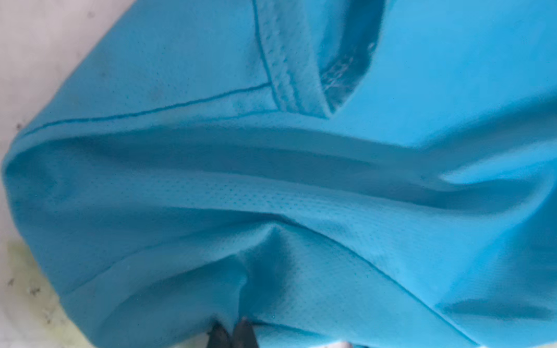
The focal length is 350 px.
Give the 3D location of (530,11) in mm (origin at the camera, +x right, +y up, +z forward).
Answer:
(89, 55, 135)

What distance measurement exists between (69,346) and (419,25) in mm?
146

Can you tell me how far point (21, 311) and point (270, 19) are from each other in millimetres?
109

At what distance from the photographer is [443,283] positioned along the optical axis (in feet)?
0.531

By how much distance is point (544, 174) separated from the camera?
0.159m

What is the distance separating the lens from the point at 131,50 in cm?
9.1

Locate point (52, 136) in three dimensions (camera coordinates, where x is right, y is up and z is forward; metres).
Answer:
(-0.062, 0.010, 0.088)

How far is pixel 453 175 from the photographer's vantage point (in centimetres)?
13.6

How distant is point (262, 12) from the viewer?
3.78 inches

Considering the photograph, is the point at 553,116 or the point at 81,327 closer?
the point at 81,327

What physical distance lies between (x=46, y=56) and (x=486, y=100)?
0.492 ft

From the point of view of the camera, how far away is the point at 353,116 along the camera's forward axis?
0.116 meters

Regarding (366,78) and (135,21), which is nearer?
(135,21)

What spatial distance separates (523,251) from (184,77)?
167 mm

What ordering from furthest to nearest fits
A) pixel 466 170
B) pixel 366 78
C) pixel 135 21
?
pixel 466 170, pixel 366 78, pixel 135 21

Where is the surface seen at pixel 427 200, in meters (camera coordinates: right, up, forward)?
(0.052, -0.008, 0.135)

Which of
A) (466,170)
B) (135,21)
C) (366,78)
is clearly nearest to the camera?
(135,21)

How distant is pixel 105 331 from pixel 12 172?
0.052 meters

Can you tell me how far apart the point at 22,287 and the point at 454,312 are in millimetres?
170

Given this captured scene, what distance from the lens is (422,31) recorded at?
116 millimetres

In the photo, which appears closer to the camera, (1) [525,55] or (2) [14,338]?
(2) [14,338]

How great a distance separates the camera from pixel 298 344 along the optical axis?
0.439 feet

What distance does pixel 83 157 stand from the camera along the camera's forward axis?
9.3 centimetres
